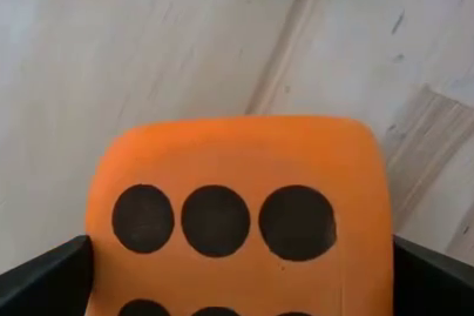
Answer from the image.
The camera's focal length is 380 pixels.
Query: Relative move from jaws to the orange die?
Result: left: 0.2 cm, up: 0.9 cm, back: 1.5 cm
